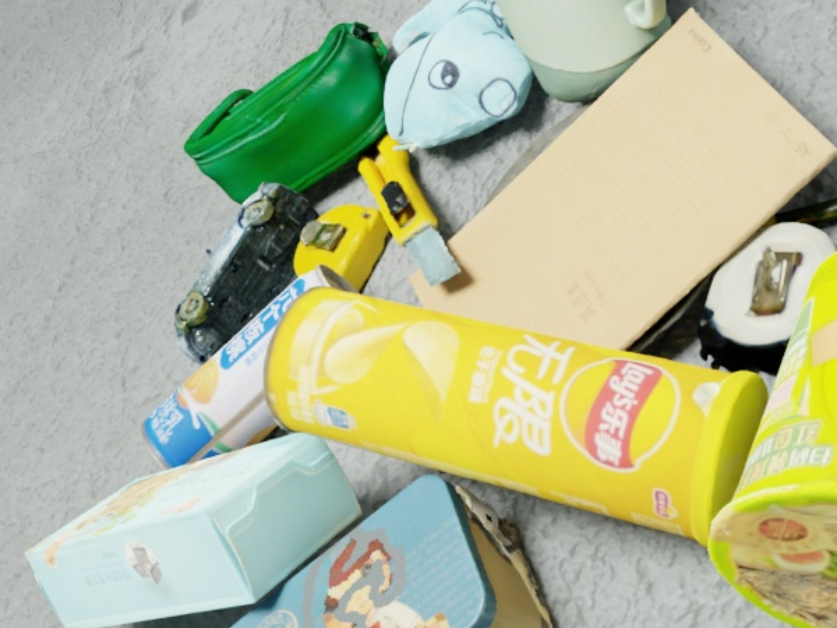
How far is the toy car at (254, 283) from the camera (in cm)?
78.3
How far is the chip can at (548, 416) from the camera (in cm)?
54.9
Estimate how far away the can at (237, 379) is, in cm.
71.7
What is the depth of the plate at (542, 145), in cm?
65.5
